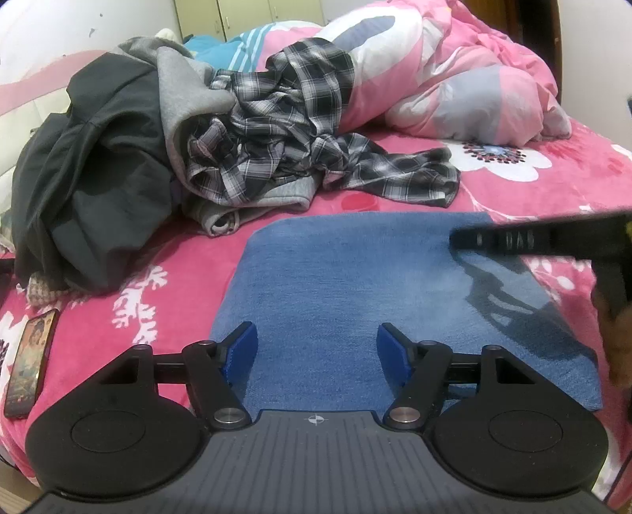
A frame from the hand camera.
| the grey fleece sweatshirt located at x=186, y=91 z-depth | 30.6 centimeters. |
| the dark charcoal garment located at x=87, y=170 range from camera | 26.2 centimeters. |
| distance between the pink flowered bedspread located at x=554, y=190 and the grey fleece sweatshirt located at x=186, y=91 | 53.1 centimeters. |
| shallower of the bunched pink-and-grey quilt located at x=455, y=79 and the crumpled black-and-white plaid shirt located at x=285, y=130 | The crumpled black-and-white plaid shirt. |
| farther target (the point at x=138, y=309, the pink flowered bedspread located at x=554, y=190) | The pink flowered bedspread located at x=554, y=190. |
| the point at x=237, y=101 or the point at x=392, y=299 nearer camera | The point at x=392, y=299. |
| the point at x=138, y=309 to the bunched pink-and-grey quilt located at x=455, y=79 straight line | 64.9 centimeters. |
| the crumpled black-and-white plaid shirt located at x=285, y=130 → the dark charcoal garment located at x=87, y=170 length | 26.4 centimeters. |
